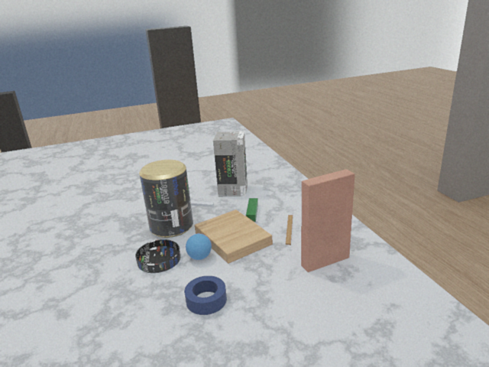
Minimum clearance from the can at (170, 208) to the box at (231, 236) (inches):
0.5
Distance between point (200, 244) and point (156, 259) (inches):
3.0
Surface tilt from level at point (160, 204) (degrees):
90
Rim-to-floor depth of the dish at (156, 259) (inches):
0.5
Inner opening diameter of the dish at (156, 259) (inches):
2.4
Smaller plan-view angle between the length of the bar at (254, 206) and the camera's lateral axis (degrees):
84
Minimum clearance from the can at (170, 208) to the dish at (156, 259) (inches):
0.9
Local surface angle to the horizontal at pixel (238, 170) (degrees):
90
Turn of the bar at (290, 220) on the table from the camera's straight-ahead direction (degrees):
10
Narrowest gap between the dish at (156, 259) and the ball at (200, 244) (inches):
0.4
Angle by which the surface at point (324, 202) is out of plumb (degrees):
0
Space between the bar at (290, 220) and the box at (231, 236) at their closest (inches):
0.8
